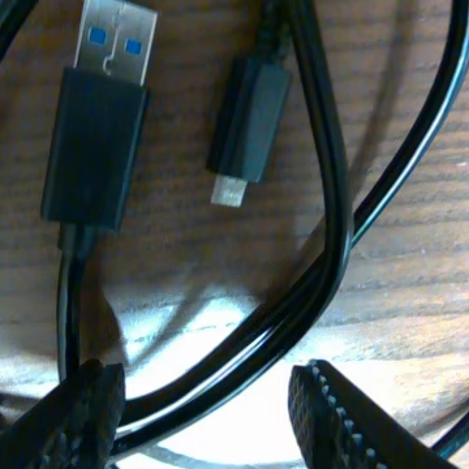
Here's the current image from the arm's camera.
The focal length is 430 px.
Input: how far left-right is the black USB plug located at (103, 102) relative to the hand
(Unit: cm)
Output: Something like 1.8 cm left.
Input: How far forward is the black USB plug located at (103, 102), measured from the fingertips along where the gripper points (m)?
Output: Roughly 0.006 m.
